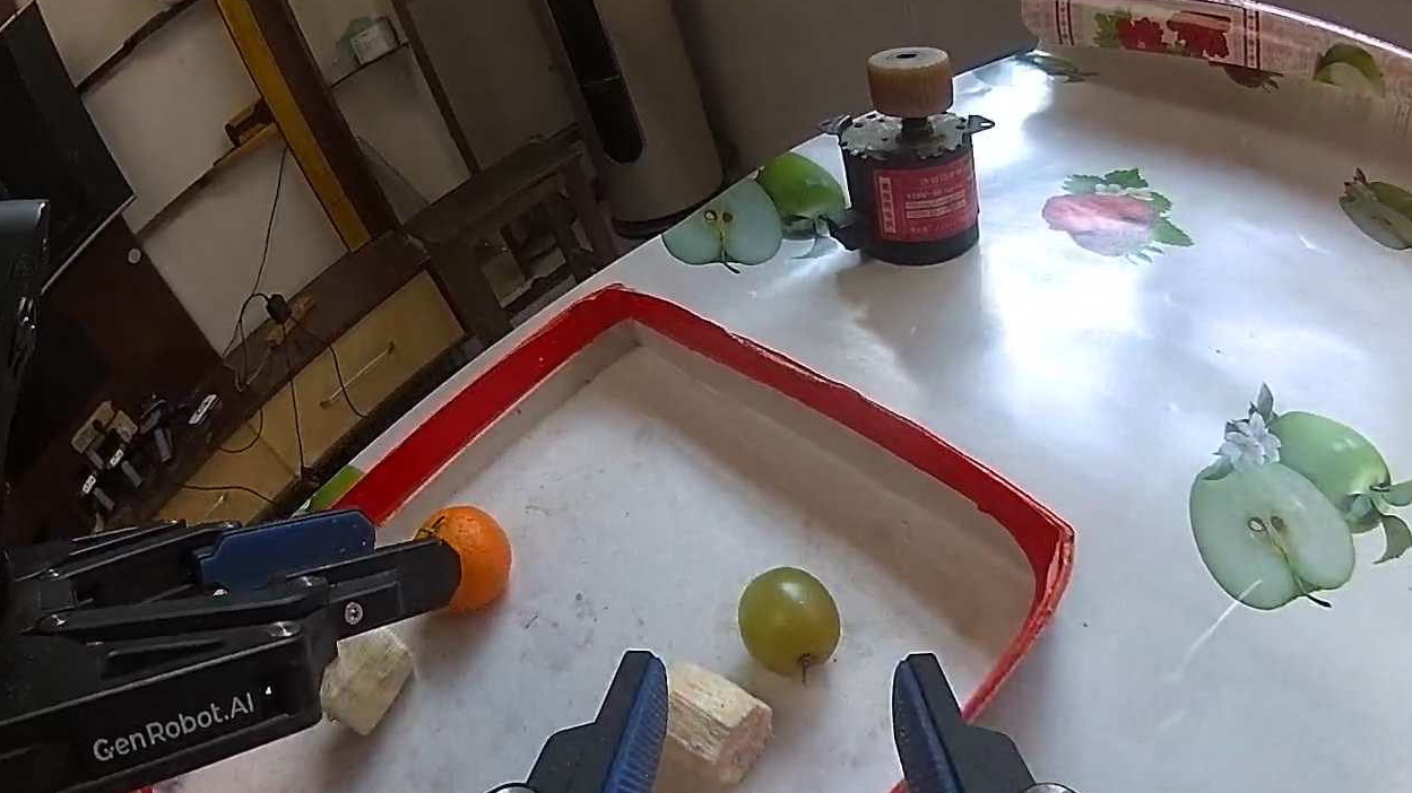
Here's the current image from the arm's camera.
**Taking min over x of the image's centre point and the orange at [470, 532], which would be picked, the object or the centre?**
The object

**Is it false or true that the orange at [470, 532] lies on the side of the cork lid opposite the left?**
False

